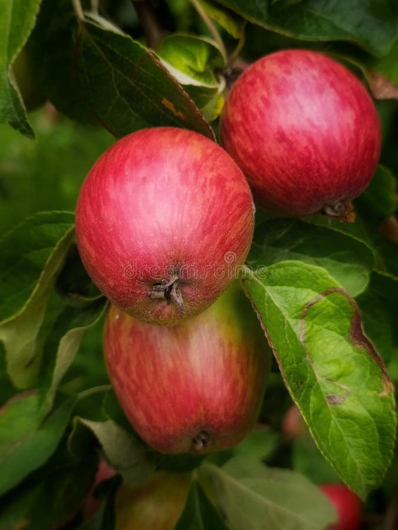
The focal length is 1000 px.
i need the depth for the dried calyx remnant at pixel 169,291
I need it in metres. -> ~0.352 metres.
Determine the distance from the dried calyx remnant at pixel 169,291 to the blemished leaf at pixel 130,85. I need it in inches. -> ~3.7 inches.
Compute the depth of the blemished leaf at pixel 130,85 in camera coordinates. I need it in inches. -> ~15.6 inches.
